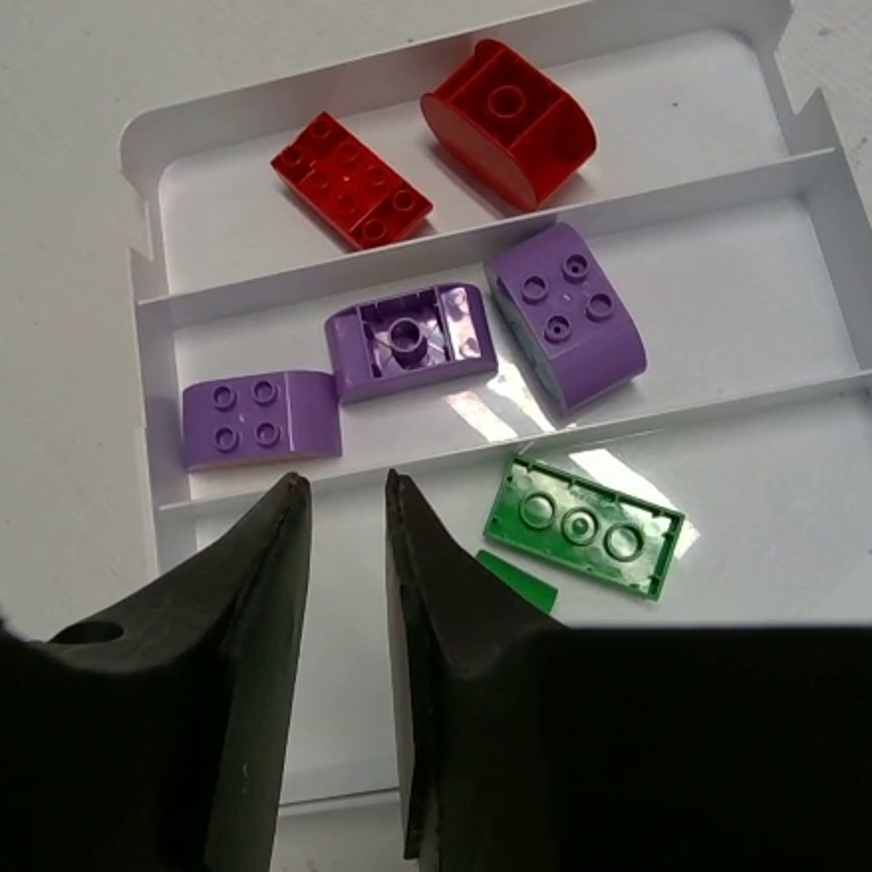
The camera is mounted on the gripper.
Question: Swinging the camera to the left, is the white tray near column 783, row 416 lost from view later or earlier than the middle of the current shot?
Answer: Earlier

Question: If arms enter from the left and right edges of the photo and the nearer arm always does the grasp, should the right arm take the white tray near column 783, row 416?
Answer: Yes

